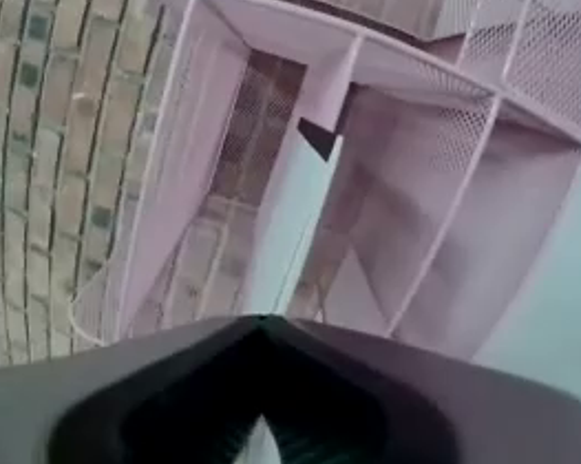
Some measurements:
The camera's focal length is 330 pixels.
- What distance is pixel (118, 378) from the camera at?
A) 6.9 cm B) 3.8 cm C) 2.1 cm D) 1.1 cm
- A)
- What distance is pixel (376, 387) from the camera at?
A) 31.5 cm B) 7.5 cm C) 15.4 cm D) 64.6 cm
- B)
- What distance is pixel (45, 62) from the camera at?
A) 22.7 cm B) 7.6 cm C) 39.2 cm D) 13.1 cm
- C)
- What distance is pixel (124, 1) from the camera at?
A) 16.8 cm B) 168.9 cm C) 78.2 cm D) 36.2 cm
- D)
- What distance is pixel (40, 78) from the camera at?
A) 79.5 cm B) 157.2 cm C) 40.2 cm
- C)
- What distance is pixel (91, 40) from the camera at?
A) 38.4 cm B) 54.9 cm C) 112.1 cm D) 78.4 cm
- A)
